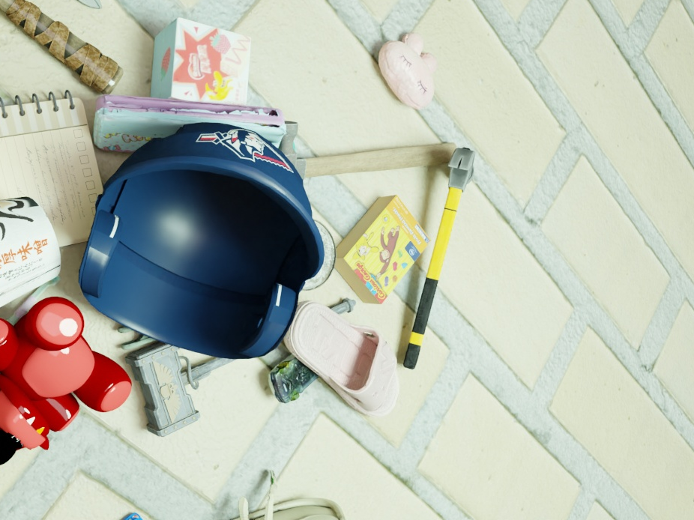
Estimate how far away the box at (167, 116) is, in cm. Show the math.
Edge pixels: (93, 125), (286, 125)
Actual size ≈ 21.9 cm
Apparent size = 286 − 93 = 193 px
Focal length ≈ 690 px
Depth = focal length × actual size ÷ apparent size = 690 × 21.9 ÷ 193 = 78.3 cm
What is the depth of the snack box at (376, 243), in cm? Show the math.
Edge pixels: (411, 213), (349, 286)
Actual size ≈ 13.3 cm
Apparent size = √((411 − 349)² + (286 − 213)²) = 96 px
Depth = focal length × actual size ÷ apparent size = 690 × 13.3 ÷ 96 = 95.6 cm
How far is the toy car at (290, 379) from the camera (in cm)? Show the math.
Edge pixels: (276, 399), (308, 367)
Actual size ≈ 5.8 cm
Apparent size = √((308 − 276)² + (399 − 367)²) = 45 px
Depth = focal length × actual size ÷ apparent size = 690 × 5.8 ÷ 45 = 88.9 cm
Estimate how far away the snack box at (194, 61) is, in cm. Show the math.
Edge pixels: (152, 60), (250, 60)
Actual size ≈ 11.4 cm
Apparent size = 250 − 152 = 98 px
Depth = focal length × actual size ÷ apparent size = 690 × 11.4 ÷ 98 = 80.3 cm
